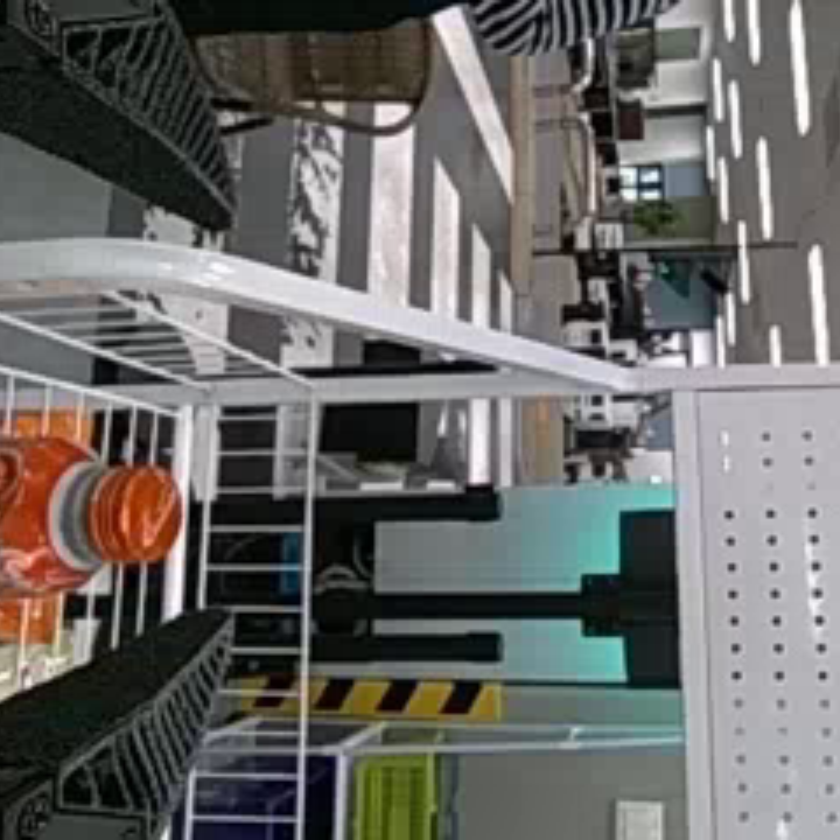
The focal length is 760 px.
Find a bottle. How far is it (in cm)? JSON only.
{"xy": [22, 516], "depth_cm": 27.8}
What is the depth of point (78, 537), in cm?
28.5
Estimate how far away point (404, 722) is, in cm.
198.9
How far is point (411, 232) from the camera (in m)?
3.965
